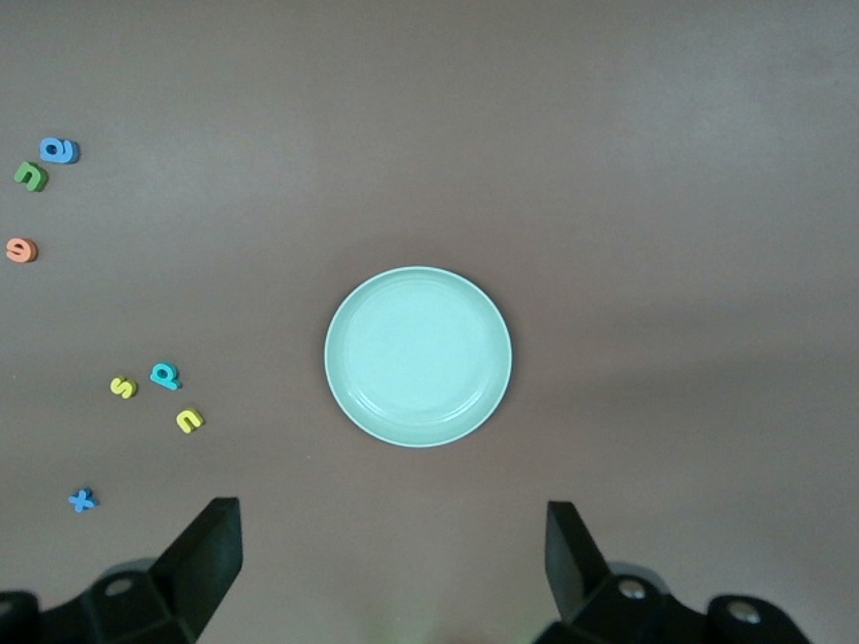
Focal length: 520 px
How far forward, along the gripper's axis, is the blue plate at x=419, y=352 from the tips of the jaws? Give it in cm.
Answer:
40.6 centimeters in the pointing direction.
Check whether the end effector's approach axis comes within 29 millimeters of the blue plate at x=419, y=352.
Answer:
yes
